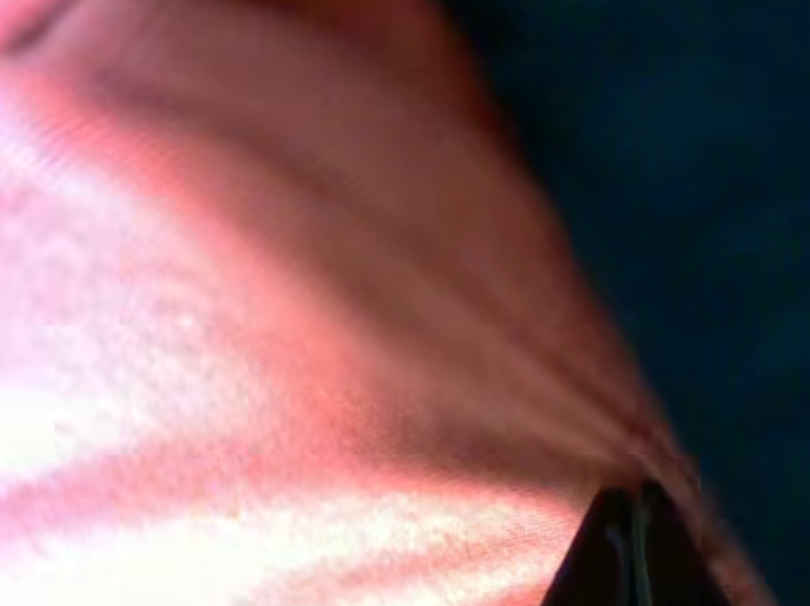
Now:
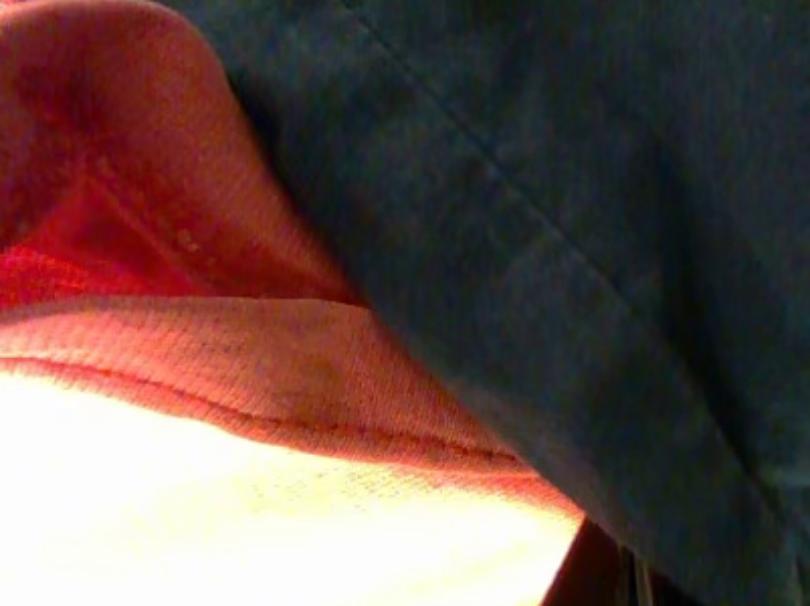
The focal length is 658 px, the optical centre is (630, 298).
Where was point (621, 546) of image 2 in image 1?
on the gripper
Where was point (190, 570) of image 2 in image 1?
[313, 518]
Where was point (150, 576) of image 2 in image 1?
[265, 521]
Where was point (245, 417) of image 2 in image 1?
[453, 354]
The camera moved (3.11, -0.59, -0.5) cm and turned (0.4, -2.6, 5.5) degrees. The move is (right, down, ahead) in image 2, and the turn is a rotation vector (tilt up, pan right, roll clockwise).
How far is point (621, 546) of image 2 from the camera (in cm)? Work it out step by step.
Same point in image 1: it moves with the camera, so can't triangulate
Estimated depth ≈ 7.2 cm
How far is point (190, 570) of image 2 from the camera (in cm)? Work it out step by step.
Same point in image 1: (313, 518)
Lens distortion: small
Without the rotation = (313, 518) rotated by (-0.4, 2.6, -5.5) degrees = (370, 546)
Disparity in x = 370 − 190 = 180 px
Pixels from centre = 370 − 630 = -260 px
Depth = (focal length × move right − pixels from centre × move ahead) / disparity = (658 × 3.11 − (-260) × (-0.5)) / 180 = (2046.38 − 130) / 180 = 1916.38 / 180 = 10.6 cm
